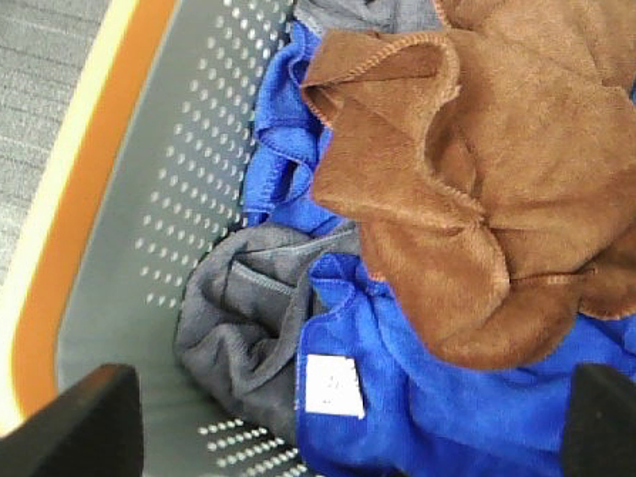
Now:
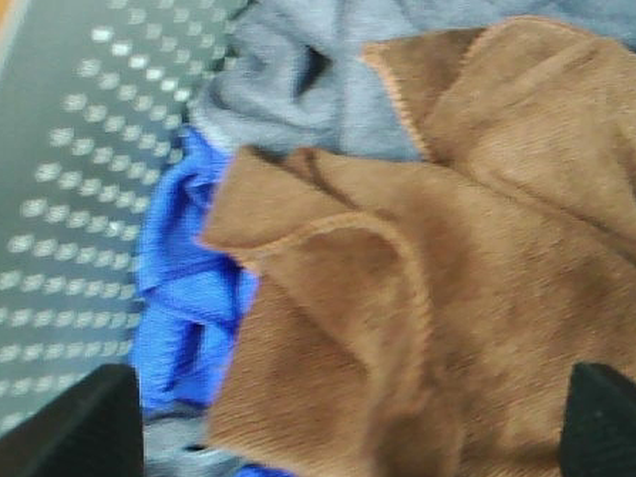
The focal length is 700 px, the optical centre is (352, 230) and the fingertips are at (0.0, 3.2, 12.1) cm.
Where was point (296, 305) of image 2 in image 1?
[370, 112]
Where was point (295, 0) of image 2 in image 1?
out of view
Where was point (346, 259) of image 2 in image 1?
[404, 79]
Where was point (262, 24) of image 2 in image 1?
out of view
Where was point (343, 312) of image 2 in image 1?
[401, 111]
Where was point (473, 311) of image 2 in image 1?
[483, 117]
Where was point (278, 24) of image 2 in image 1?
out of view
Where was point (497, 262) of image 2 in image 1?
[500, 87]
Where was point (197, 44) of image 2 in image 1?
out of view
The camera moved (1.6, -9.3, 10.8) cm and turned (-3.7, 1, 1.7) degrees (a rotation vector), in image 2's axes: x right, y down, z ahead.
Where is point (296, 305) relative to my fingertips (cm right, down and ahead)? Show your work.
In image 1: (370, 112)
Lens distortion: small
Without the rotation = (370, 112) rotated by (3.7, -1, -1.7) degrees = (354, 65)
Shift in y = 65 − 305 = -240 px
Pixels from centre = 65 − 230 = -165 px
Depth = (focal length × move down − pixels from centre × move ahead) ÷ shift = (700 × (-9.3) − (-165) × 10.8) ÷ (-240) = (-6510 − (-1782)) ÷ (-240) = -4728 ÷ (-240) = 19.7 cm
Right of the camera = (x − centre x) × depth ÷ focal length = (296 − 352) × 19.7 ÷ 700 = -1.6 cm
Down from the camera = (y − centre y) × depth ÷ focal length = (305 − 230) × 19.7 ÷ 700 = 2.1 cm
From the fingertips = (right, down, depth) − fingertips = (-1.6, 2.1, 19.7) − (0.0, 3.2, 12.1) = (-1.6, -1.1, 7.6) cm
Is that point where the fingertips would close? no
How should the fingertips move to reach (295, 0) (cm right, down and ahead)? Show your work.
In image 1: out of view, so can't triangulate
Depth ≈ 24.8 cm
Right of the camera = (x − centre x) × depth ÷ focal length = (295 − 352) × 24.8 ÷ 700 = -2.0 cm
Down from the camera = (y − centre y) × depth ÷ focal length = (0 − 230) × 24.8 ÷ 700 = -8.1 cm
From the fingertips = (right, down, depth) − fingertips = (-2.0, -8.1, 24.8) − (0.0, 3.2, 12.1) = (-2.0, -11.3, 12.7) cm
Is that point where the fingertips would close? no
